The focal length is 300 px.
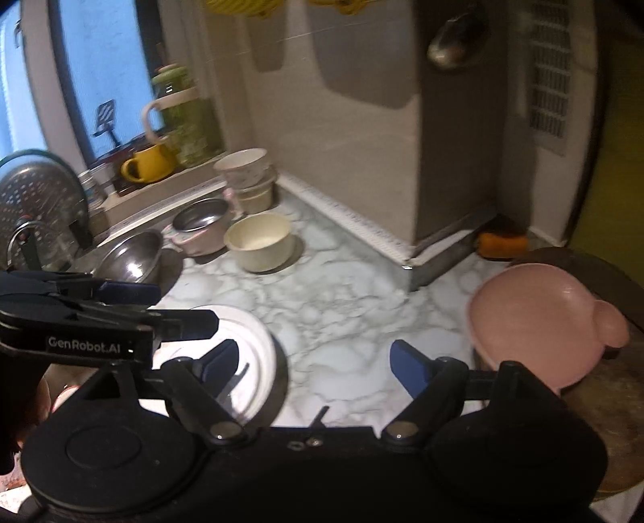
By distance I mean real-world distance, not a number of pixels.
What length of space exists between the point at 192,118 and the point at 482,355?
693 millimetres

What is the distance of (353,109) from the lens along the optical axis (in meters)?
0.350

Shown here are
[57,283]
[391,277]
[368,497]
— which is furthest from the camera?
[391,277]

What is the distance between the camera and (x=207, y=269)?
52.6 cm

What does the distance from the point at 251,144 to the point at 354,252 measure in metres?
0.398

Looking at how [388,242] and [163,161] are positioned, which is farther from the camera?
[163,161]

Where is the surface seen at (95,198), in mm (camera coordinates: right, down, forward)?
(-526, -178, 562)

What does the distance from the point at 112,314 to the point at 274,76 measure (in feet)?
1.722

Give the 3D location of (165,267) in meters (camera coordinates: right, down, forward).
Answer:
(-0.301, -0.011, 0.549)

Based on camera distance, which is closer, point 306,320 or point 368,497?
point 368,497

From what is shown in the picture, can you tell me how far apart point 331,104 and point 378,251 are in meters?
0.227

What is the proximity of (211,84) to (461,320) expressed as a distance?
68.0 cm

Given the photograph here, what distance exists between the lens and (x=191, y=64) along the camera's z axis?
1.844 feet

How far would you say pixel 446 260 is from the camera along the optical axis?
0.429m

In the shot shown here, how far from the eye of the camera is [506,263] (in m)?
0.444

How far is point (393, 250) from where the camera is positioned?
0.414 m

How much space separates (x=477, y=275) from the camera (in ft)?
1.422

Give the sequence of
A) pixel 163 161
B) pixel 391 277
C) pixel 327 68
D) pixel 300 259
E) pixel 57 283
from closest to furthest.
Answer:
pixel 57 283
pixel 327 68
pixel 391 277
pixel 300 259
pixel 163 161

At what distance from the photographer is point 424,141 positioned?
11.68 inches

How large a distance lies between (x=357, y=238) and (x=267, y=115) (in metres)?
0.342

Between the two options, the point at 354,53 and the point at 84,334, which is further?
the point at 354,53

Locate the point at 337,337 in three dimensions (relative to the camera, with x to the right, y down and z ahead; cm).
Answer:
(2.9, 8.5, 38.5)

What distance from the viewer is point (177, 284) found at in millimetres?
507
